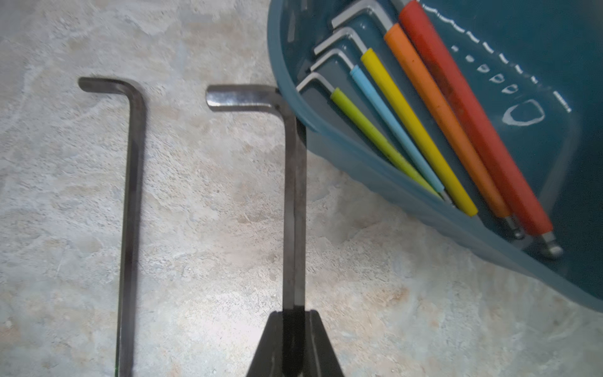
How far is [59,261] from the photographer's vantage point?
15.2cm

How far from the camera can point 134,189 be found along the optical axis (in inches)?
5.90

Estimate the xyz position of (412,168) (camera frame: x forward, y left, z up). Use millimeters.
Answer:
(151, -85, 18)

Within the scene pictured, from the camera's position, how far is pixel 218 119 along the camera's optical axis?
0.162 m

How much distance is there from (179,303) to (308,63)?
7.42 inches

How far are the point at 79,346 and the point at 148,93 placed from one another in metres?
0.178

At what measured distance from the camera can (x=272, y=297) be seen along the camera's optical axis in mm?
160

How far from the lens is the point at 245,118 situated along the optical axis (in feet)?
0.533

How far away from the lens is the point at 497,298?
168 mm

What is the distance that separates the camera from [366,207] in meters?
0.164

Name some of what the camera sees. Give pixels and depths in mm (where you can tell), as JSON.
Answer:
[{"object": "teal storage box", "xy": [359, 153]}, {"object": "thinner dark hex key", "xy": [130, 212], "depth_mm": 149}, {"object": "thick dark hex key", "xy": [293, 196]}]

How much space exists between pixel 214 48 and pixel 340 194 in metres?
0.144

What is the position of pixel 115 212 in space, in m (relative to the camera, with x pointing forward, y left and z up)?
(0.155, 0.132, -0.011)

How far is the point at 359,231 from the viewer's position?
0.537ft

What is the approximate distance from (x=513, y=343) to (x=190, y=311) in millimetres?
253
